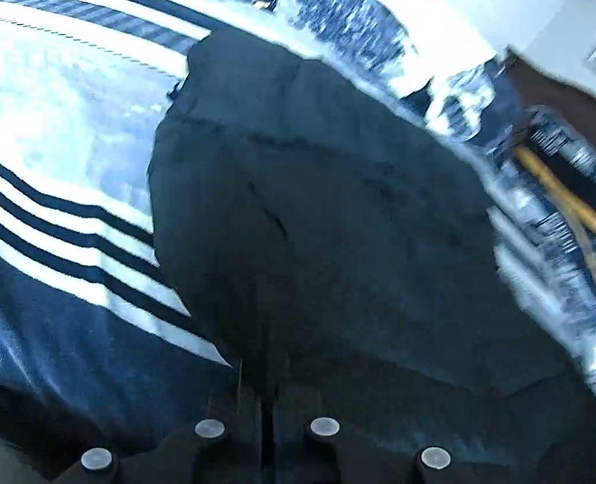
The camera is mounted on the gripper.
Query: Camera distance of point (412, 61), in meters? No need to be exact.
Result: 0.88 m
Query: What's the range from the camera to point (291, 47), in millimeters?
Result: 707 mm
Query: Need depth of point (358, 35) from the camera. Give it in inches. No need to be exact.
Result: 33 in
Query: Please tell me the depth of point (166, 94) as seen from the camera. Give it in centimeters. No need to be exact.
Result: 37 cm
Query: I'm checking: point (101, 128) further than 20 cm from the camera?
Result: yes
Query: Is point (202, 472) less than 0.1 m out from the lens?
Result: yes
